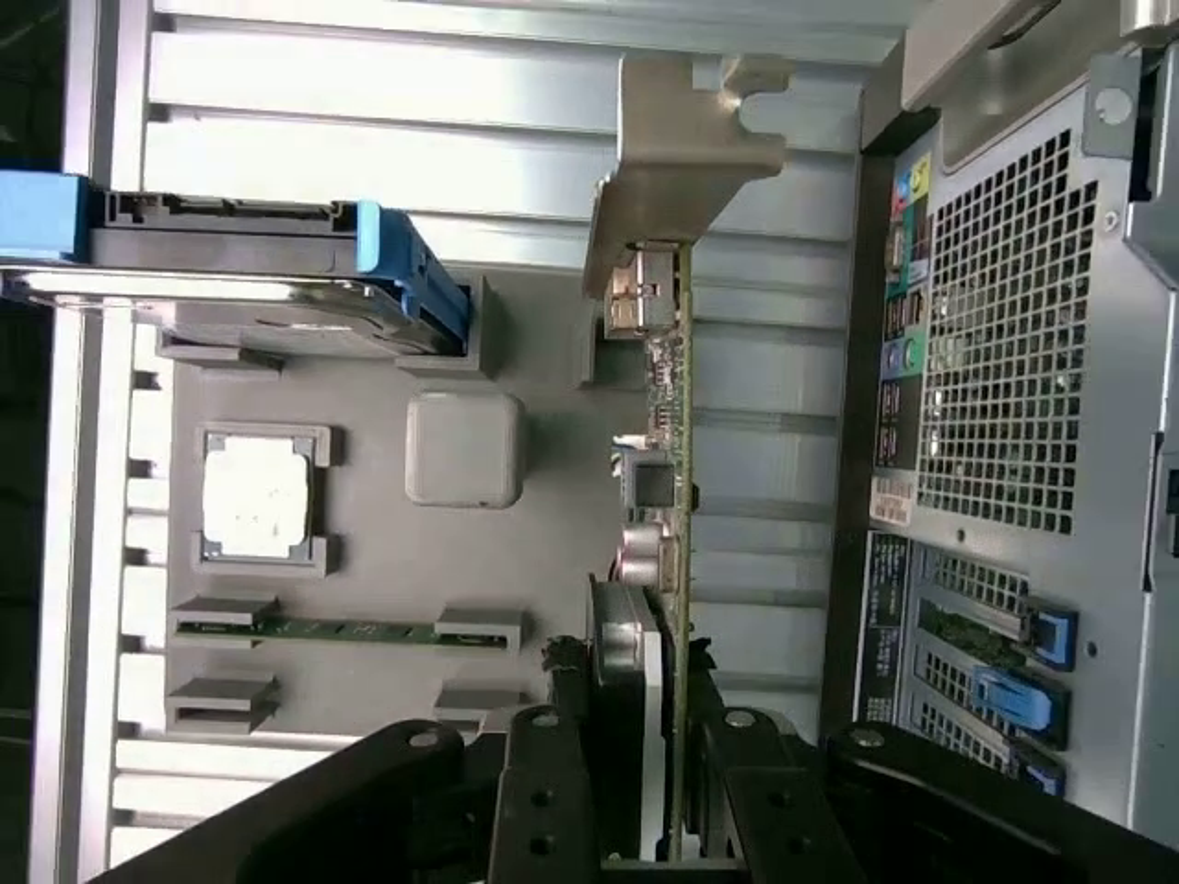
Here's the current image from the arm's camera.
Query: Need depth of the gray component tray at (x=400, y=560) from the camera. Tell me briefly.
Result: Estimated at 0.321 m.
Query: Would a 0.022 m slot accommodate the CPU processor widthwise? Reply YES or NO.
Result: NO.
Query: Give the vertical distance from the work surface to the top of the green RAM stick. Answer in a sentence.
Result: It reaches 0.032 m.
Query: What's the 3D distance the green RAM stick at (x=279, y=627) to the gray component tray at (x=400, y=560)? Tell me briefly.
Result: Best guess: 0.057 m.
